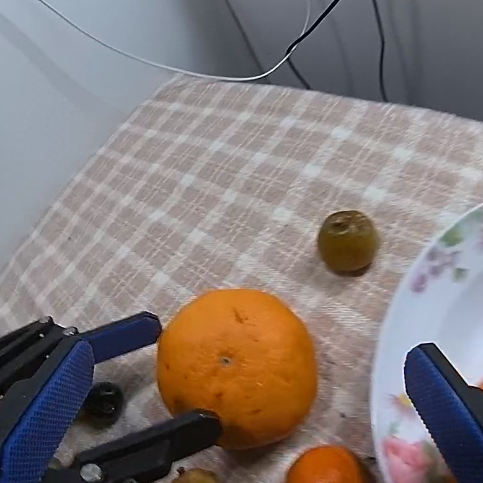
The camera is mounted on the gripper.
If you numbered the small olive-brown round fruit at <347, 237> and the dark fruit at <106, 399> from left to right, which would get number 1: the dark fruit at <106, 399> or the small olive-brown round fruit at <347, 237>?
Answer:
The dark fruit.
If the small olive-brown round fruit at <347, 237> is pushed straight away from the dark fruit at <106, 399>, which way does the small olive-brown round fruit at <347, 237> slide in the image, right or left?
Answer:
Right.
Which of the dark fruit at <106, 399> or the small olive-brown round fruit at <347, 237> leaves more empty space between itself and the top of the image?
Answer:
The dark fruit.
